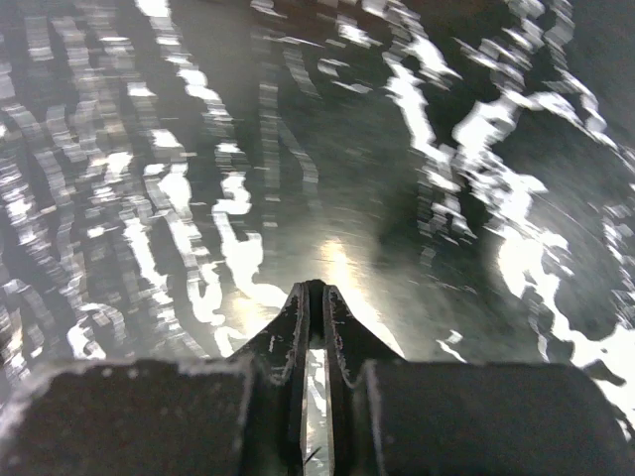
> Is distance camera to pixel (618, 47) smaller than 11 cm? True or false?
False.
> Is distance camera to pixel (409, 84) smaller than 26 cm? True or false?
True.
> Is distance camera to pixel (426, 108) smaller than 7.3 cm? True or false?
False.
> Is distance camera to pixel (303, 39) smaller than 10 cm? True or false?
False.
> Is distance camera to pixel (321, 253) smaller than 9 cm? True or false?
False.
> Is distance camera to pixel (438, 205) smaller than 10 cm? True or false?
False.
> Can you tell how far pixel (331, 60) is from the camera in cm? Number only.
18.6
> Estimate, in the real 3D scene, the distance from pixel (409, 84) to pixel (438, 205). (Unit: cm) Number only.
5.7
